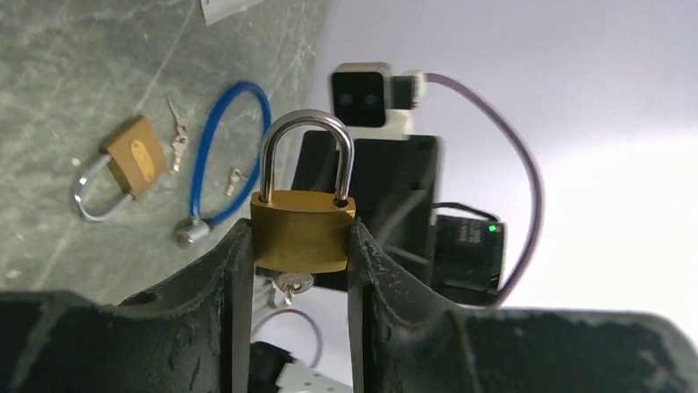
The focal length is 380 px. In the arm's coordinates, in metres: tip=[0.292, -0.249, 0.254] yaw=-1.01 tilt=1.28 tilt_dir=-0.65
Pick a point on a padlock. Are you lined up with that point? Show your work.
Padlock: at (302, 219)
Going straight down, the gripper lands: left of the image
Gap right in the image ≈ -0.011 m, ignoring height (the point only appears right of the landing spot because of the viewpoint)
Gap up in the image ≈ 0.011 m
Image right, in the arm's axes = (cos(yaw), sin(yaw)) = (cos(-1.01), sin(-1.01)) = (0.532, -0.847)
Image up, in the arm's axes = (-sin(yaw), cos(yaw)) = (0.847, 0.532)
Move = gap right × image right + gap up × image up = -0.011 × (0.532, -0.847) + 0.011 × (0.847, 0.532) = (0.003, 0.015) m
Goal = tip + move = (0.292, -0.249) + (0.003, 0.015) = (0.295, -0.234) m
Distance to move = √(0.003² + 0.015²) = 0.015 m
Lined up (within 0.02 m)? 0.015 < 0.02, so yes
